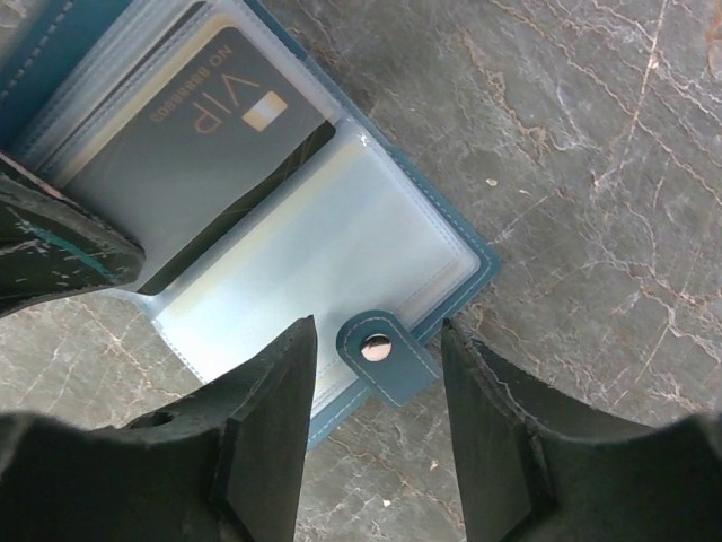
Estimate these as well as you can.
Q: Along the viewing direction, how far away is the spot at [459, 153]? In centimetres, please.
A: ~16.9 cm
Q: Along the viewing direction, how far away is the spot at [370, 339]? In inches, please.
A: ~6.2 in
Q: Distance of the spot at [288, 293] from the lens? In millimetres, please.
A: ~164 mm
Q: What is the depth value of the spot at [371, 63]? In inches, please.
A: ~6.5 in
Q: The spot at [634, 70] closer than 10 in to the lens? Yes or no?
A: Yes
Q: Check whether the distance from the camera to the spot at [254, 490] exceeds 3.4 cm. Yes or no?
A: Yes
